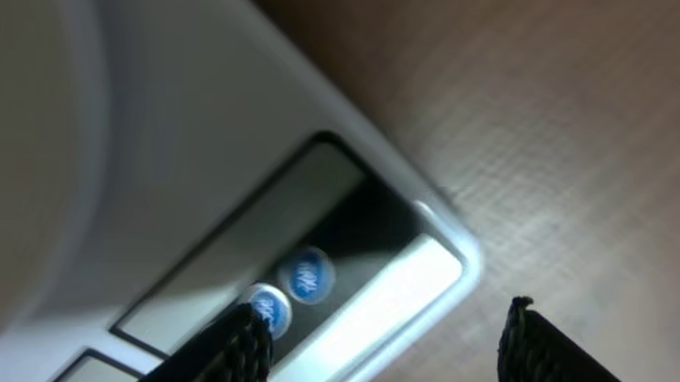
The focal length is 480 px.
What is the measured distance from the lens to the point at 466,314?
5.61 inches

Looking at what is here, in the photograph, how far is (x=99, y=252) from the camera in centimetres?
10.4

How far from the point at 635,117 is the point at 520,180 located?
0.038 metres

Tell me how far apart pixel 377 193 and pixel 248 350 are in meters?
0.041

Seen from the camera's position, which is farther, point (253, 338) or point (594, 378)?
point (253, 338)

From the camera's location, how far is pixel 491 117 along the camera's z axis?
0.123m

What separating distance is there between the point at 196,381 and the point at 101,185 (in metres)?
0.046

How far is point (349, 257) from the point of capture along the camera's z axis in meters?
0.113

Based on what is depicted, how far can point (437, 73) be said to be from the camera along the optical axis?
4.67 inches

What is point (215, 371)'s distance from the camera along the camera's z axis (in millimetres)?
76

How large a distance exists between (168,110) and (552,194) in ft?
0.337

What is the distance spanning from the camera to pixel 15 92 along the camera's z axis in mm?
80

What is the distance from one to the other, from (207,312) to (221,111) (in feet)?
0.155

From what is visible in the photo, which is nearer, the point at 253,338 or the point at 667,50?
the point at 253,338

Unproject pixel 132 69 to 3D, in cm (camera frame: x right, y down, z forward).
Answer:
(-3.9, -2.3, 9.2)

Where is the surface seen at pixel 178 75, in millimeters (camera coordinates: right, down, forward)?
(-31, -22, 94)

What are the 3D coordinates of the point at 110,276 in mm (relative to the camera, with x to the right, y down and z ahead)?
(-48, 18, 106)

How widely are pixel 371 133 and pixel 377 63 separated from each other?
0.077 feet

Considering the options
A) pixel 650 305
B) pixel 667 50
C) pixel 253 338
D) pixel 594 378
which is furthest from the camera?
pixel 650 305

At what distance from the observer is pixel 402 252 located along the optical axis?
0.377 ft

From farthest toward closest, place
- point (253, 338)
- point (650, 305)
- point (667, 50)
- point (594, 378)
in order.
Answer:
point (650, 305), point (667, 50), point (253, 338), point (594, 378)

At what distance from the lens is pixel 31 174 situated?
85mm
